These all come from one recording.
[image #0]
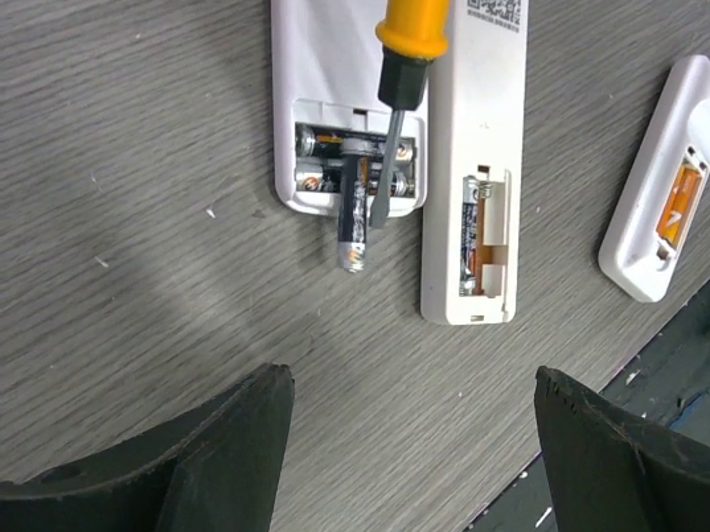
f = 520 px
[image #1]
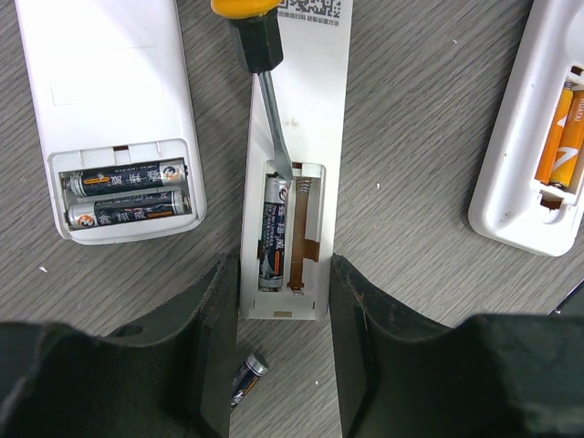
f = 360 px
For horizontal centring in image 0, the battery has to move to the left.
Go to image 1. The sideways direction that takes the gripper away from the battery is right.
